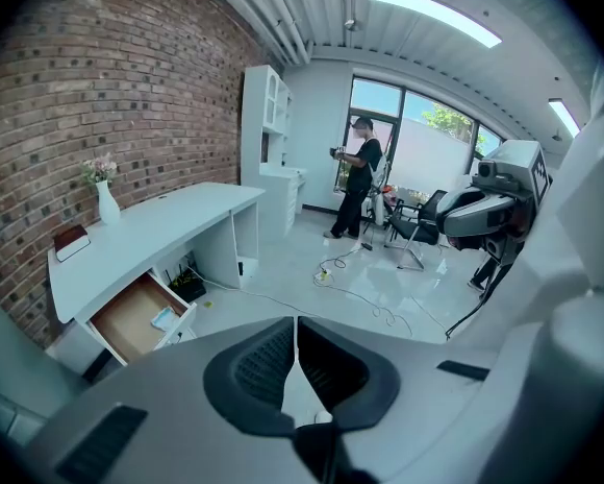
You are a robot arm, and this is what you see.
- What's the length of the vector from the spot at pixel [249, 112] to the person at [360, 174]?
- 1.60 m
- Does the spot at pixel [265, 210] appear closer to the camera than the spot at pixel [409, 121] in this picture?
- Yes
- Depth estimate for the person at [360, 174], please.
- 1.85 m
